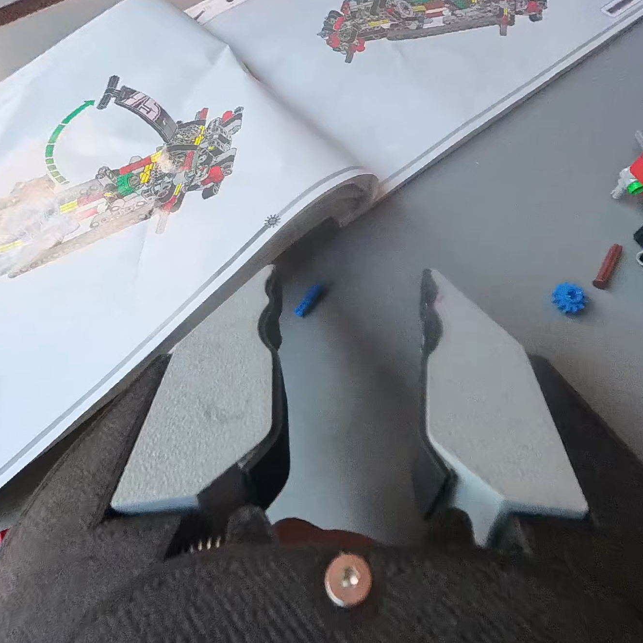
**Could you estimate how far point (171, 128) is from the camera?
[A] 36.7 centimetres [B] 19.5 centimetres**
[B] 19.5 centimetres

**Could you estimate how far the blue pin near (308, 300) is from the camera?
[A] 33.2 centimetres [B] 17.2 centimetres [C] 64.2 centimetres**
[B] 17.2 centimetres

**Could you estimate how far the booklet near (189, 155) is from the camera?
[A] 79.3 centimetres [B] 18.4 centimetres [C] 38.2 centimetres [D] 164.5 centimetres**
[B] 18.4 centimetres

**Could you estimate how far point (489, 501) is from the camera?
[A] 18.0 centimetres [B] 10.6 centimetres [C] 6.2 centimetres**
[C] 6.2 centimetres

